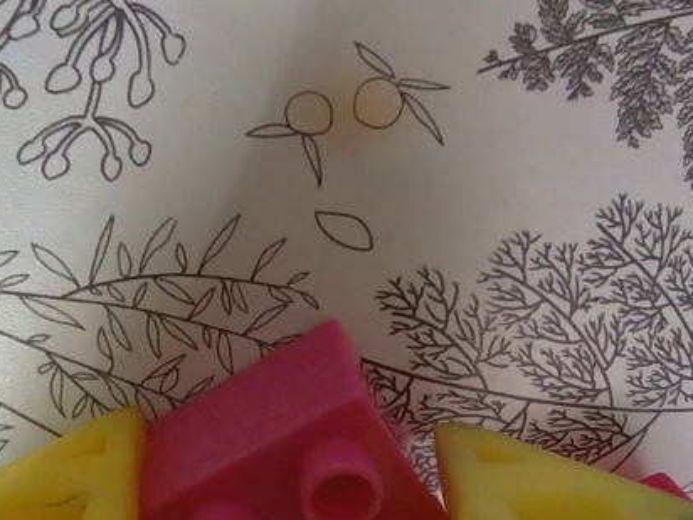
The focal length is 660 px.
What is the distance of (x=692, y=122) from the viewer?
9.5 cm

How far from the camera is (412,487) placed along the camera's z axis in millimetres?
85

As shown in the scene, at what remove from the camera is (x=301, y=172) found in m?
0.086

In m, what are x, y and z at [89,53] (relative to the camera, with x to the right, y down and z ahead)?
(-0.031, -0.025, 0.075)

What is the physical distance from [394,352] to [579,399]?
0.032 meters

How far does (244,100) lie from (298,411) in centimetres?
3.9

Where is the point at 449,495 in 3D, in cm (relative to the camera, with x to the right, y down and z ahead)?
(1.2, 2.7, 7.8)

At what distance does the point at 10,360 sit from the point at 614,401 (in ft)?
0.302

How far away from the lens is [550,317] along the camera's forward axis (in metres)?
0.102

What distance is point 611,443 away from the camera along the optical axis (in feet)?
0.372

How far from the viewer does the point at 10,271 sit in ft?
0.271

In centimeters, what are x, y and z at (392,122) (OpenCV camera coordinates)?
(0.6, -1.8, 8.6)

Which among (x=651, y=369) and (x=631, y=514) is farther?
(x=651, y=369)

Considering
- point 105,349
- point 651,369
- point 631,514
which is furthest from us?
point 651,369

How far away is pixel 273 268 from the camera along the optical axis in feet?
0.295

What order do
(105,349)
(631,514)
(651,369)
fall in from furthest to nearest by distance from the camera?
1. (651,369)
2. (105,349)
3. (631,514)

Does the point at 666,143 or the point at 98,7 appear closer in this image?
the point at 98,7

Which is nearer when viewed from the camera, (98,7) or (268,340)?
(98,7)

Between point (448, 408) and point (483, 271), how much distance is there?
0.075 feet

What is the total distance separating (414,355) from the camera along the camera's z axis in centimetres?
10.0

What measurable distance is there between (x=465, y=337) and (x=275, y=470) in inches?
1.40

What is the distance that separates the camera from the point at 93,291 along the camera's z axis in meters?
0.086

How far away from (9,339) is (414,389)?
0.059m
